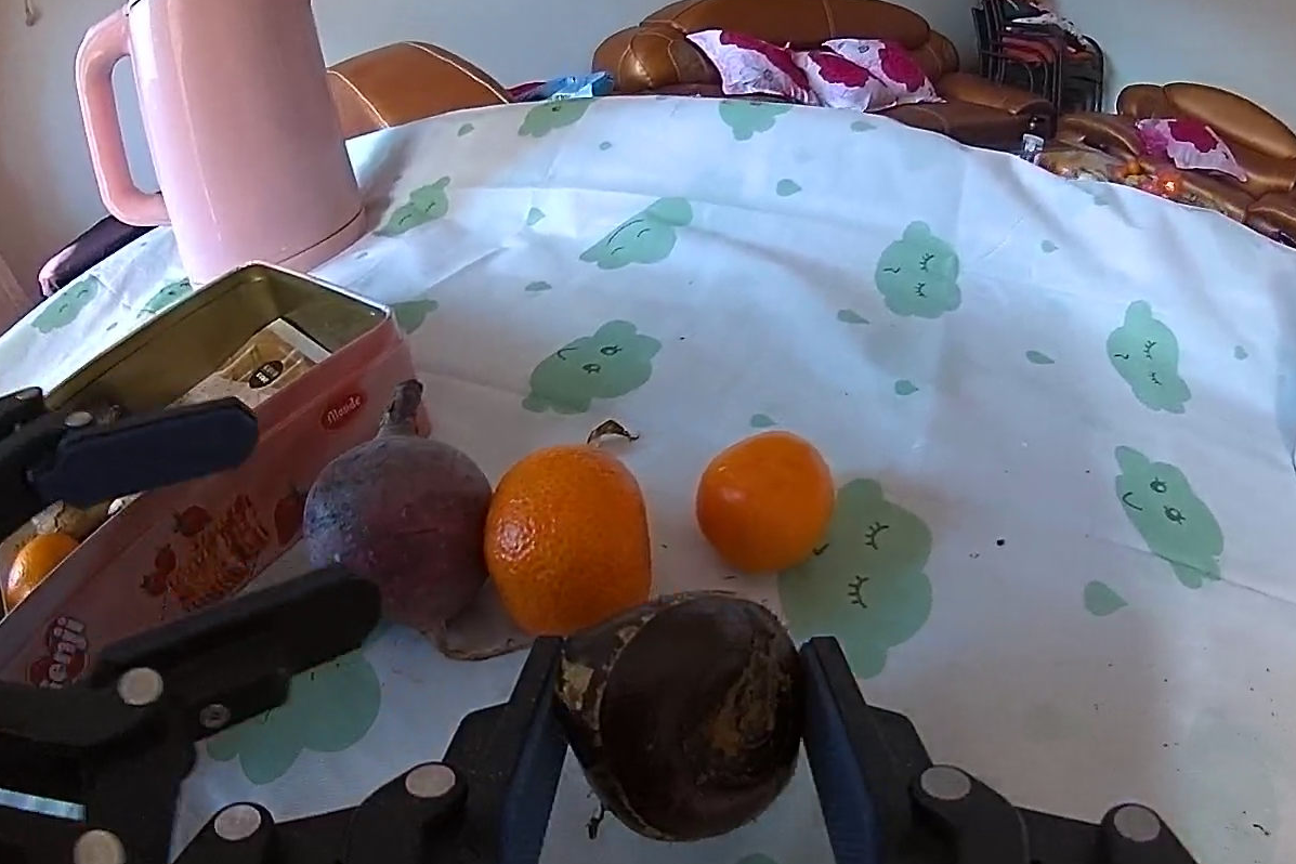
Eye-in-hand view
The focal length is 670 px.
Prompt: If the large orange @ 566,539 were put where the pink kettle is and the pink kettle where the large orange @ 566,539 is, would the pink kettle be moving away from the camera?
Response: no

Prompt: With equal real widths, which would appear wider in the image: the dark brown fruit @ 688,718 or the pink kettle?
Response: the dark brown fruit

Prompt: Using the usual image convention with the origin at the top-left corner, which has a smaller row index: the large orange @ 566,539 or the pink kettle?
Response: the pink kettle

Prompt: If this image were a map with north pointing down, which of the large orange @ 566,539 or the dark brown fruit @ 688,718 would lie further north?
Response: the dark brown fruit

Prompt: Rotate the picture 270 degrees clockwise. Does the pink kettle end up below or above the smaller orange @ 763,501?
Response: below

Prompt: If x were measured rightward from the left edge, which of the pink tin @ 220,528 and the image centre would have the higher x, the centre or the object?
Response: the centre

